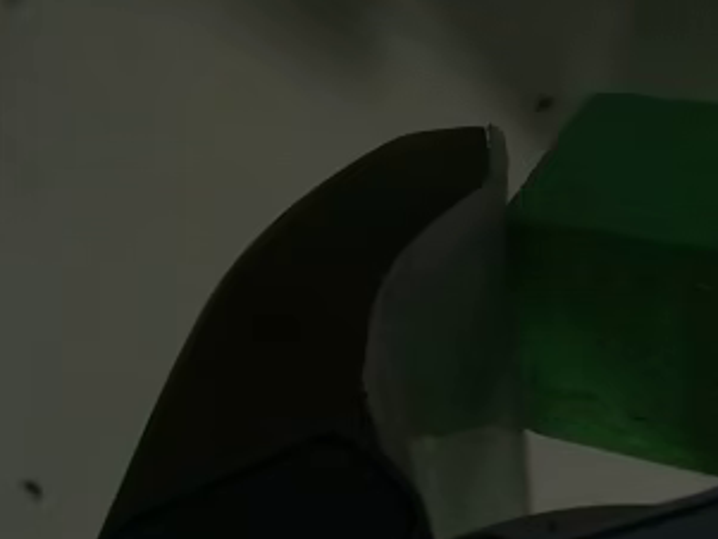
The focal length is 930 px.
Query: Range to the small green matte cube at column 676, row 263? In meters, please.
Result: 0.101 meters
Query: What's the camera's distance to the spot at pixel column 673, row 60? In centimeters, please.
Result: 14.9 centimeters
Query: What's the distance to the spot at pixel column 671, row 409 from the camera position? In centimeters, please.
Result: 11.0 centimeters
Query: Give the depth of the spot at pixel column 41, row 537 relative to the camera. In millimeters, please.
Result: 380 millimeters
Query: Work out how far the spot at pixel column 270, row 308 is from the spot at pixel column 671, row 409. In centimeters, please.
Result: 5.3 centimeters
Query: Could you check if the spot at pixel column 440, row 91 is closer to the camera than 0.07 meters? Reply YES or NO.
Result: NO
